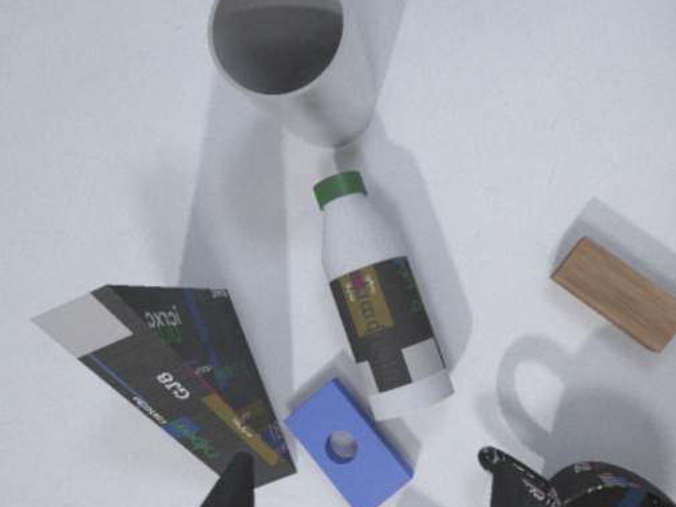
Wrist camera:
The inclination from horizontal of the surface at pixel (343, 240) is 24°.
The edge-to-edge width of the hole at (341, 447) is 20mm.
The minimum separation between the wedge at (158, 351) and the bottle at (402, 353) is 67mm.
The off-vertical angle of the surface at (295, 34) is 3°.
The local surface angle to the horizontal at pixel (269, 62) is 87°.
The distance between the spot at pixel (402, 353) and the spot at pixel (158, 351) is 125mm.
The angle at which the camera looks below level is 76°.
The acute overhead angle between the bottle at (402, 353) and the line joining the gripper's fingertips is 69°.
